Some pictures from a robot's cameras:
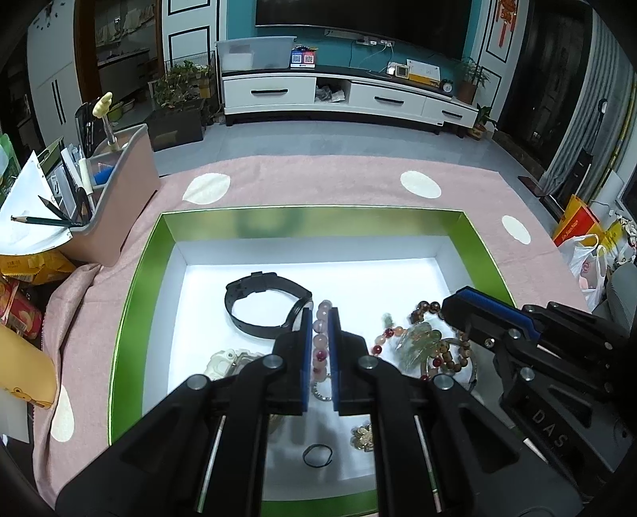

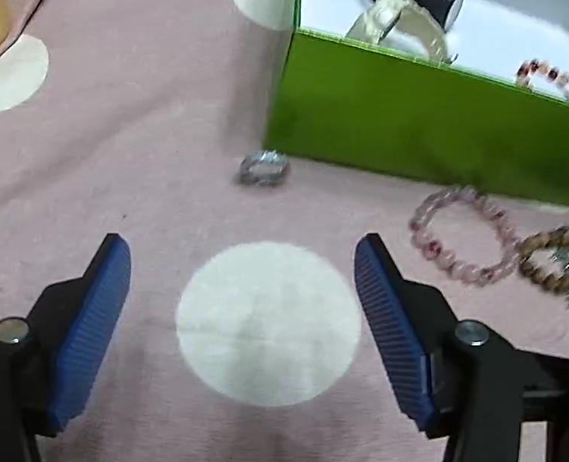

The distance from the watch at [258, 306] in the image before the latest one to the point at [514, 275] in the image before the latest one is 0.32 metres.
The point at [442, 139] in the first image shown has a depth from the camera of 1.69 metres.
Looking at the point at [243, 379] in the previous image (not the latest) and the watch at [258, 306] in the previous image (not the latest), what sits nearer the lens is the point at [243, 379] in the previous image (not the latest).
